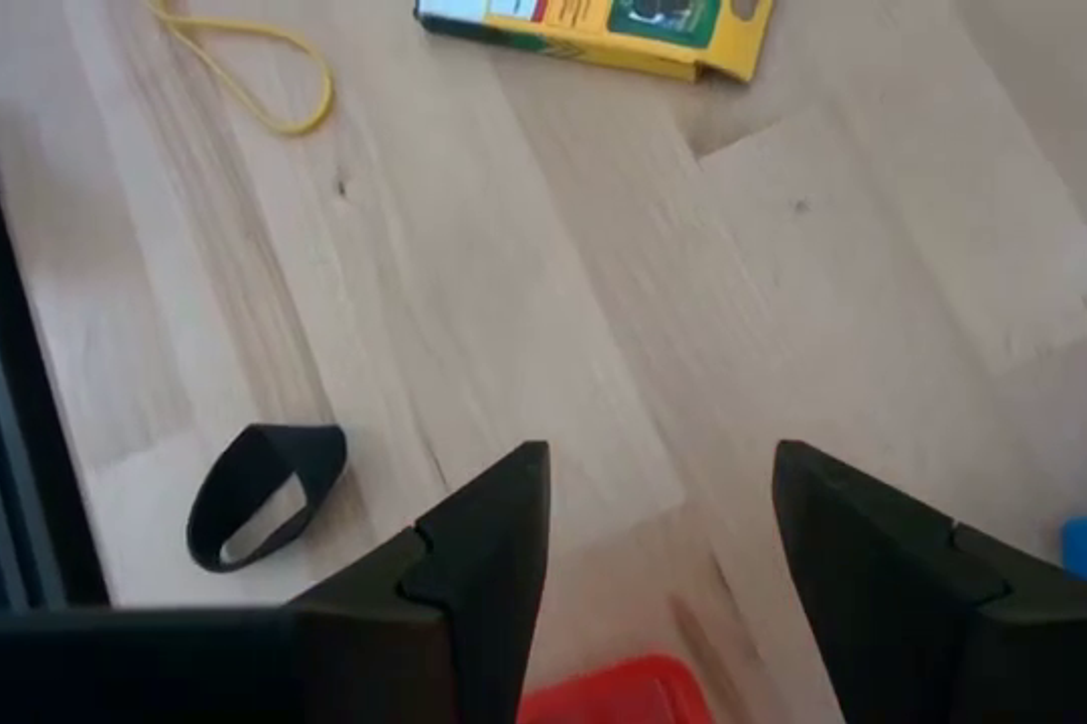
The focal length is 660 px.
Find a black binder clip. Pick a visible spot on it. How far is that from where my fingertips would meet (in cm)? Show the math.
Where the fingertips would meet: pixel (672, 472), depth ≈ 10.9 cm
Black binder clip: pixel (265, 495), depth ≈ 21.0 cm
Ahead = object depth − fingertip depth = 21.0 − 10.9 = 10.1 cm
Right of the fingertips ≈ -12.1 cm
Down from the fingertips ≈ 2.5 cm
Distance = √(ahead² + right² + down²) = √(10.1² + (-12.1)² + 2.5²) = 16.0 cm
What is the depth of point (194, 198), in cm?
23.0
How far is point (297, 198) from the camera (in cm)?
22.5
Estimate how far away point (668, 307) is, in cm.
20.4
